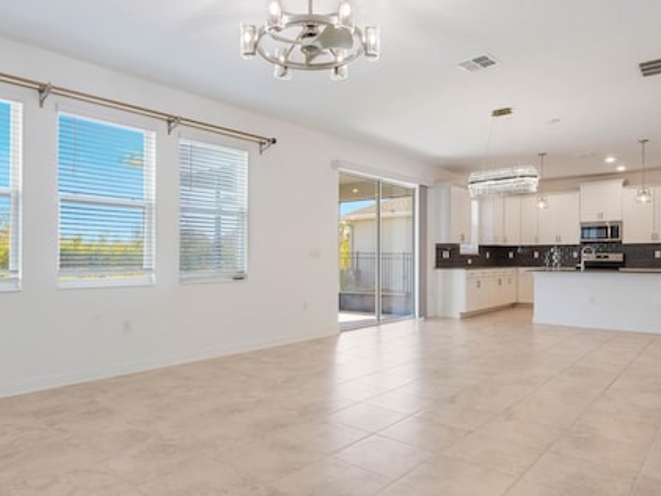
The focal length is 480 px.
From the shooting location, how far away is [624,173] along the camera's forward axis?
9.54 meters

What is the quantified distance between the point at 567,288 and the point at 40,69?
755cm

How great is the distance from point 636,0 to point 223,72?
10.8ft

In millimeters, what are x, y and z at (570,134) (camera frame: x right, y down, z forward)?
(3320, -1572, 6673)

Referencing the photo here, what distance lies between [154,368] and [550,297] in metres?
6.22

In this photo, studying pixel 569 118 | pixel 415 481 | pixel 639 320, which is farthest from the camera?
pixel 639 320

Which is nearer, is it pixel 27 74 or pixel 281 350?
pixel 27 74

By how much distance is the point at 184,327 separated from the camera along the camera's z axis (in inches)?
197

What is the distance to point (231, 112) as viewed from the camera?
5.51 metres

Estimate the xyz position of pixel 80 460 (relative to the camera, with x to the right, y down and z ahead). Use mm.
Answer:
(-1367, 1165, 2578)

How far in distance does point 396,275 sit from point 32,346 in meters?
5.92

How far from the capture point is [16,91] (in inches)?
153

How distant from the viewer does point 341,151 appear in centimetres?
693

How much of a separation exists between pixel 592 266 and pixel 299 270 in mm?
6786

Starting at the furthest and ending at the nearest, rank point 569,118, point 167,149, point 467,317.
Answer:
point 467,317
point 569,118
point 167,149

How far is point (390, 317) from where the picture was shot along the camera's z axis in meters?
8.34

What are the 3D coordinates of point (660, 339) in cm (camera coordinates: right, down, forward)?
(440, 123, 642)

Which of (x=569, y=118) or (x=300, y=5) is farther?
(x=569, y=118)

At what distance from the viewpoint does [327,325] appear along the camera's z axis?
6682 mm

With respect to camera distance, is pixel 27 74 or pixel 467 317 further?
pixel 467 317

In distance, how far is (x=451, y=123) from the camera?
617 centimetres

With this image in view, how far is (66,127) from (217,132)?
155cm

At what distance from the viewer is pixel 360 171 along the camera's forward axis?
7265 millimetres
